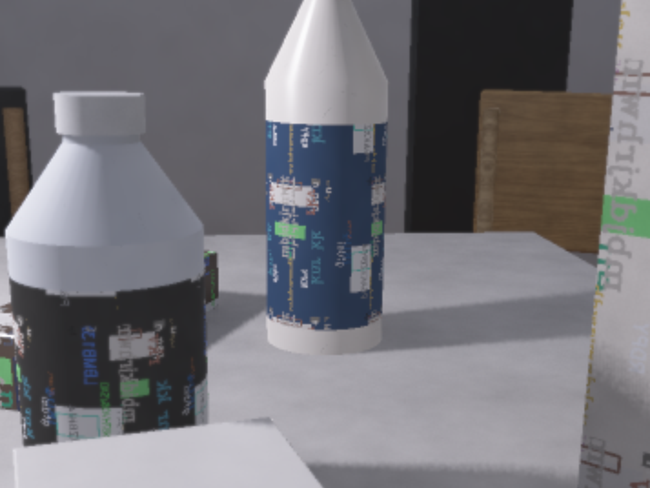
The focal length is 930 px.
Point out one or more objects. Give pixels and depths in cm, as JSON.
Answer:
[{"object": "bottle", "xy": [325, 173], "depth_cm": 51.2}]

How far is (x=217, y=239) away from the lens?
86.0cm

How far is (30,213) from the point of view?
31.8 centimetres

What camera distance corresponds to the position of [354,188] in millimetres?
517

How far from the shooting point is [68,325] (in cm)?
31.1

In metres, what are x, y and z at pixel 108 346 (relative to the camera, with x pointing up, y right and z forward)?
(-0.034, -0.072, 0.313)

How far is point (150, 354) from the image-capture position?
31.9 centimetres

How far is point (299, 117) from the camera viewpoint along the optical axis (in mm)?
509

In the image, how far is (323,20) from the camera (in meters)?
0.512

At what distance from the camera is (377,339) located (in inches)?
21.75
